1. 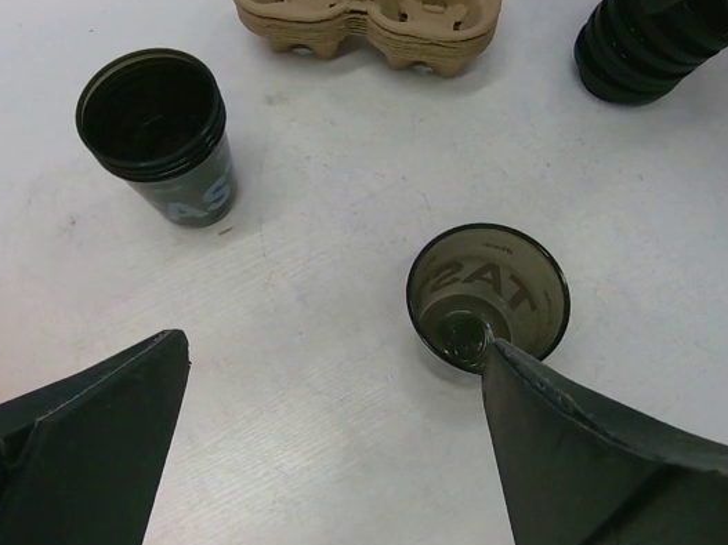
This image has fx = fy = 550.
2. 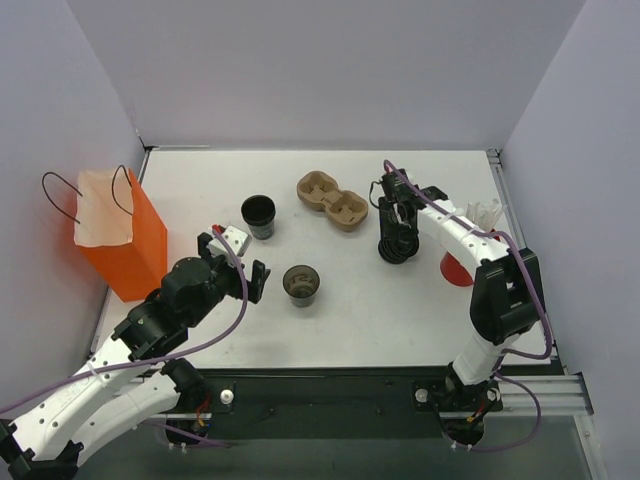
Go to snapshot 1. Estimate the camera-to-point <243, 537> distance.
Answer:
336mm
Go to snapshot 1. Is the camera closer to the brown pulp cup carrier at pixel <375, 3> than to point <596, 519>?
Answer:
nope
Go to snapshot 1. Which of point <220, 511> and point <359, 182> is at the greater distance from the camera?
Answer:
point <359, 182>
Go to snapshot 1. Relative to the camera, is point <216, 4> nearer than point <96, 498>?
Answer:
nope
